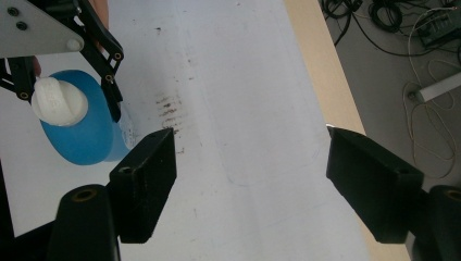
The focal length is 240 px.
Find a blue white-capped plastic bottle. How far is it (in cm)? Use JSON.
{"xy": [90, 141], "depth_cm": 19.6}
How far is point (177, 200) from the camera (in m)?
0.365
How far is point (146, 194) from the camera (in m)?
0.073
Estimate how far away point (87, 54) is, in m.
0.197
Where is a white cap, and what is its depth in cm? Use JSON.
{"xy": [60, 101], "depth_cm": 16.6}
